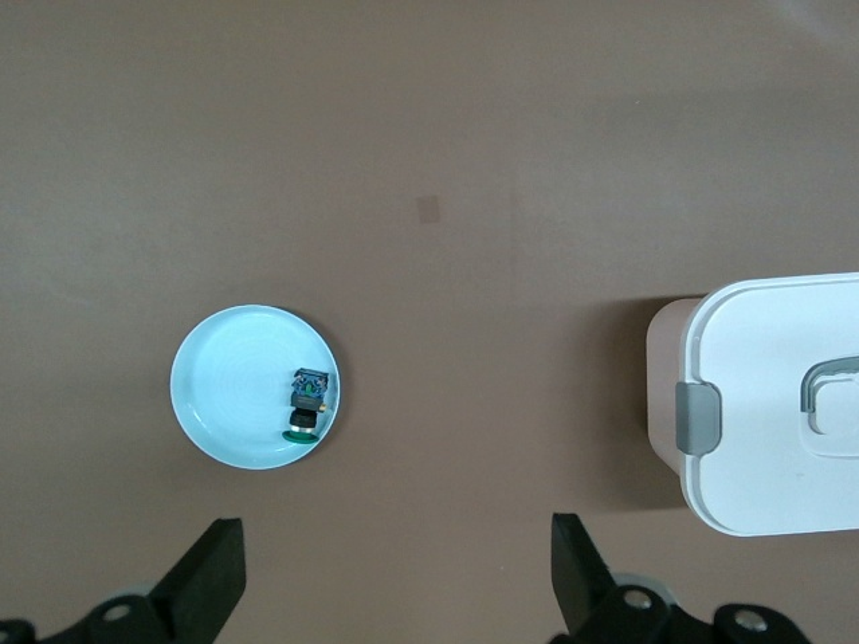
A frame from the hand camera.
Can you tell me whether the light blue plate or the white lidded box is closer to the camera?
The white lidded box
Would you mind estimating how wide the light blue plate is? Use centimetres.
Approx. 18.8 centimetres
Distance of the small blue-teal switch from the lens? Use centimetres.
Approx. 56.2 centimetres
